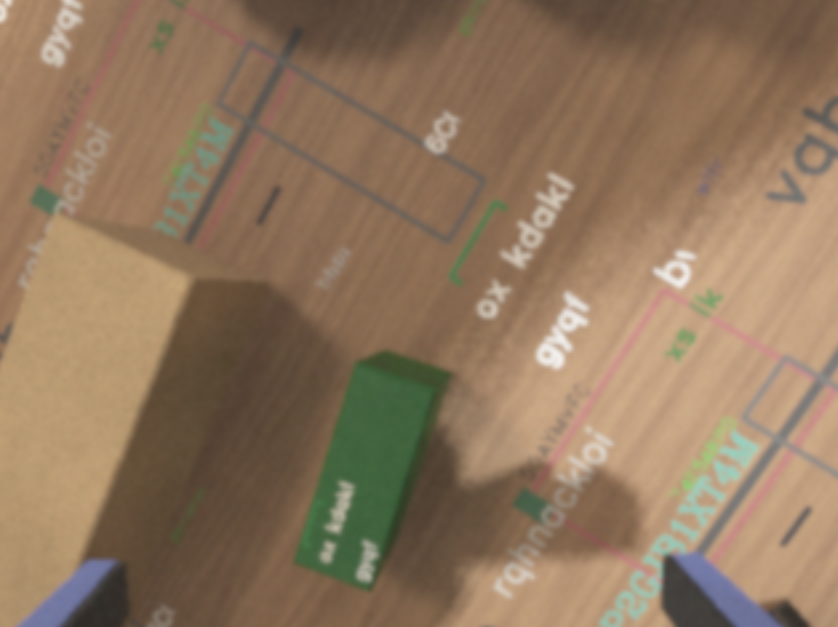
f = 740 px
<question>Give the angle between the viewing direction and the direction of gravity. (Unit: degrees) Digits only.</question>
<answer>8</answer>
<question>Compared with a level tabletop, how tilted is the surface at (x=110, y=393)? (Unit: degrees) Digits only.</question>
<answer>0</answer>
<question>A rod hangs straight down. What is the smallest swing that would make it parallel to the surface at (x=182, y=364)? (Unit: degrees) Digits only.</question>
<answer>0</answer>
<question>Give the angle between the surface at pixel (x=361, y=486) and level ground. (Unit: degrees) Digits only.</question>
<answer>0</answer>
